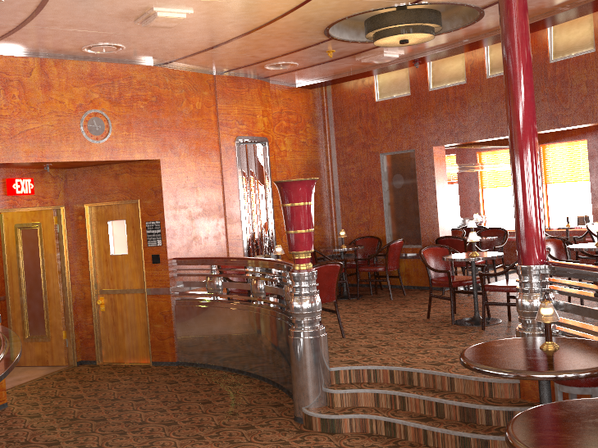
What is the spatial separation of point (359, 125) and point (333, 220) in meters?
1.59

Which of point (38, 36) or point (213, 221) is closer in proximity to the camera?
point (38, 36)

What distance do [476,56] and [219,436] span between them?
6.19 m

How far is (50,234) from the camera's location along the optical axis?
29.4 feet

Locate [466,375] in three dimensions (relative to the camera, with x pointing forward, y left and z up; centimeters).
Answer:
(569, -129, -117)

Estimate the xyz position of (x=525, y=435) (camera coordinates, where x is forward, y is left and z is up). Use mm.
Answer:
(2634, -806, -753)

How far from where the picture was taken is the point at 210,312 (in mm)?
8262

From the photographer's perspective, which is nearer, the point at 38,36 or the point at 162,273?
the point at 38,36

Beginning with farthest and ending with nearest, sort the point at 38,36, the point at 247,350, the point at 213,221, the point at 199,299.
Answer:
the point at 213,221, the point at 199,299, the point at 247,350, the point at 38,36

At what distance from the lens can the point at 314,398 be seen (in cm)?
603

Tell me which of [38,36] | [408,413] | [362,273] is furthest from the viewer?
[362,273]

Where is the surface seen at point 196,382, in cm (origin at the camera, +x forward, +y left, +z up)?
(775, 109, -168)

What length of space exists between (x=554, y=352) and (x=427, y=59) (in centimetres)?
635

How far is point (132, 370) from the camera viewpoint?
8.52m

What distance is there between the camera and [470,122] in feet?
32.1

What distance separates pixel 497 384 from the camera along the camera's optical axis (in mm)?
5496

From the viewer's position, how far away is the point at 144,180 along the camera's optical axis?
339 inches

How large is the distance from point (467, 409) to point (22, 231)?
6.14m

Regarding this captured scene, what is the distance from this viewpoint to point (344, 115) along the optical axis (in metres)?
11.4

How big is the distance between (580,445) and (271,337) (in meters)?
5.00

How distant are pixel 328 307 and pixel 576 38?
445 cm

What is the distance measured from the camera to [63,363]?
9.02m

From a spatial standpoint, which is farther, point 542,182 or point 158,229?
point 542,182
